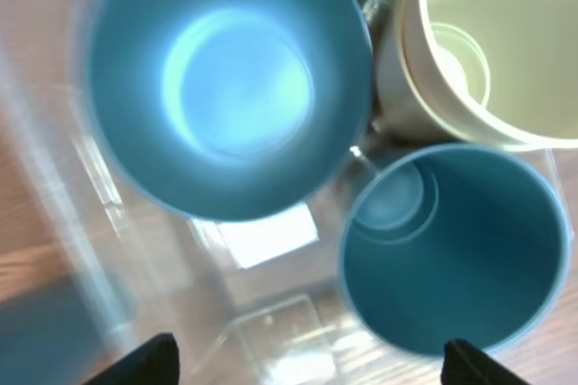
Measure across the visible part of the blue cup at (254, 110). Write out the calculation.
Real size ≈ 16.3 cm
Edges: (90, 110), (369, 110)
Size in the image = 369 − 90 = 279 px
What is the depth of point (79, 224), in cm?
33.7
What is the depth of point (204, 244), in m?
0.338
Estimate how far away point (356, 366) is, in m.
0.355
